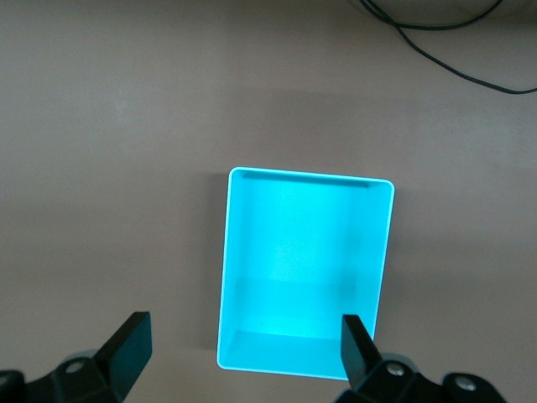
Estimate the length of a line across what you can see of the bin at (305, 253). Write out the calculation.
Actual span: about 32.7 cm
Opposite edges: (294, 374), (312, 174)
Span in the image = sqrt((312 - 294)^2 + (374 - 174)^2) = 201 px
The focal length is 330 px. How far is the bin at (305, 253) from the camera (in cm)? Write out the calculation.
Distance from the camera = focal length * actual span / span in the image = 330 * 32.7 / 201 = 53.7 cm
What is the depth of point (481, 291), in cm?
59.0
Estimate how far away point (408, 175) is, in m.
0.568
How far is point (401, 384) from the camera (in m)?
0.097
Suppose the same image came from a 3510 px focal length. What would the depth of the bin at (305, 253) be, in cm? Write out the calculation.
Distance from the camera = focal length * actual span / span in the image = 3510 * 32.7 / 201 = 571.0 cm
